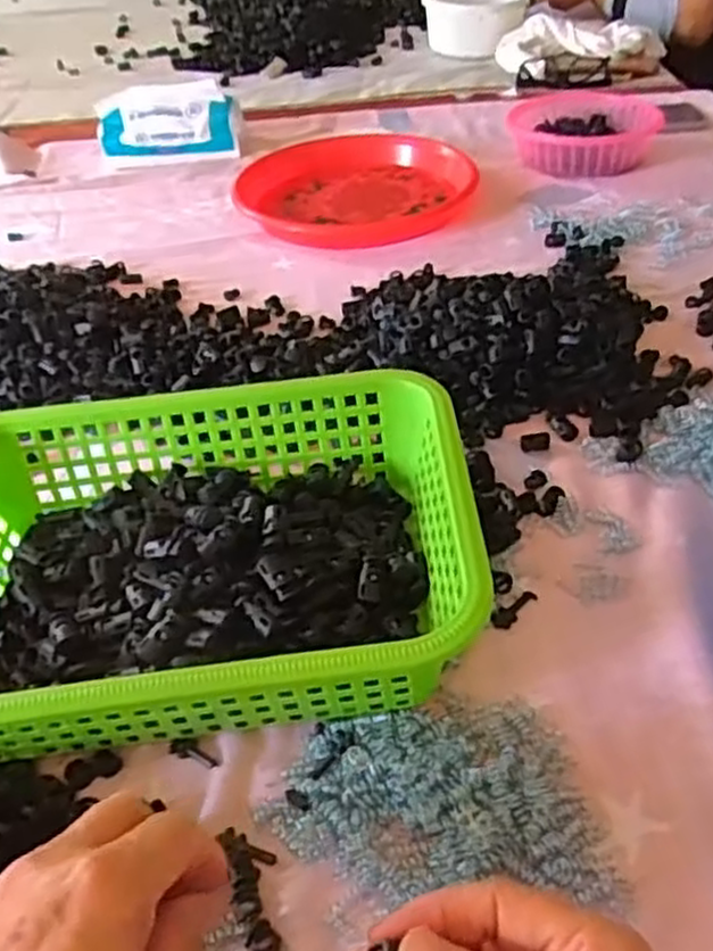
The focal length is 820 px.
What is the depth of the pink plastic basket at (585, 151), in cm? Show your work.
Edge pixels: (505, 124), (664, 124)
Physical size: about 18.1 cm
Size in pixels = 664 - 505 = 159 px
Distance = focal length * physical size / size in pixels = 820 * 18.1 / 159 = 93.3 cm
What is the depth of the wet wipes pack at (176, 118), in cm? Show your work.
Edge pixels: (97, 130), (241, 116)
Physical size: about 17.2 cm
Size in pixels = sqrt((241 - 97)^2 + (130 - 116)^2) = 145 px
Distance = focal length * physical size / size in pixels = 820 * 17.2 / 145 = 97.3 cm
